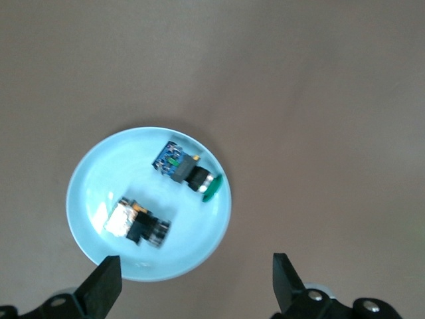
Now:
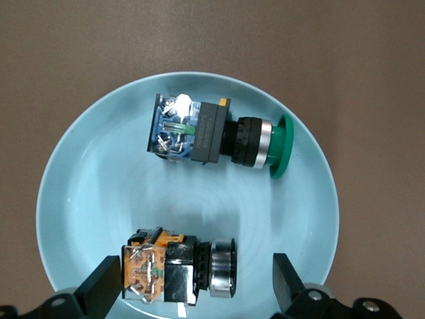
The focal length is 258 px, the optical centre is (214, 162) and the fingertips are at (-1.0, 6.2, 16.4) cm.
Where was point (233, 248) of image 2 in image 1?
[168, 225]
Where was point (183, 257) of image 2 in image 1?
[144, 220]
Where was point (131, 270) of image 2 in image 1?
[115, 216]
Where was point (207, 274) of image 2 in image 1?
[151, 232]
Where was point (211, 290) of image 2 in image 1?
[149, 241]
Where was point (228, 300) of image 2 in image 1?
[155, 250]
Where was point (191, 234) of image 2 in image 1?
[150, 210]
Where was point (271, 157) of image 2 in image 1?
[206, 192]
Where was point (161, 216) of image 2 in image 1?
[138, 195]
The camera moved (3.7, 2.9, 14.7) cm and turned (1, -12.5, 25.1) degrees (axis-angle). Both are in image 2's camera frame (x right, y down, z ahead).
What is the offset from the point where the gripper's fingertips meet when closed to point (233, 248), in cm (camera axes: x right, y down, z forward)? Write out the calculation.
Match in image 1: (168, 225)
Lens distortion: small
Without the rotation = (168, 225) rotated by (-1, 12.5, -25.1) degrees = (255, 231)
Shift in x = 255 - 233 = 22 px
Pixels from centre = 255 - 214 = 41 px
Depth = (focal length · move right - pixels from centre · move ahead) / shift = (258 · 3.7 - 41 · 14.7) / 22 = (954.6 - 602.7) / 22 = 351.9 / 22 = 16.0 cm
Right of the camera = (x - centre x) · depth / focal length = (233 - 214) · 16.0 / 258 = 1.2 cm
Down from the camera = (y - centre y) · depth / focal length = (248 - 162) · 16.0 / 258 = 5.3 cm
Offset = (right, down, depth) - fingertips = (1.2, 5.3, 16.0) - (-1.0, 6.2, 16.4) = (2.2, -0.9, -0.4) cm
Between the fingers? maybe
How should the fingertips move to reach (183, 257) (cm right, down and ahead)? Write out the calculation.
Match in image 1: (144, 220)
Lens distortion: small
Without the rotation = (144, 220) rotated by (-1, 12.5, -25.1) degrees = (231, 235)
Shift in x = 231 - 183 = 48 px
Pixels from centre = 231 - 214 = 17 px
Depth = (focal length · move right - pixels from centre · move ahead) / shift = (258 · 3.7 - 17 · 14.7) / 48 = (954.6 - 249.9) / 48 = 704.7 / 48 = 14.7 cm
Right of the camera = (x - centre x) · depth / focal length = (183 - 214) · 14.7 / 258 = -1.8 cm
Down from the camera = (y - centre y) · depth / focal length = (257 - 162) · 14.7 / 258 = 5.4 cm
Offset = (right, down, depth) - fingertips = (-1.8, 5.4, 14.7) - (-1.0, 6.2, 16.4) = (-0.8, -0.8, -1.7) cm
Between the fingers? yes
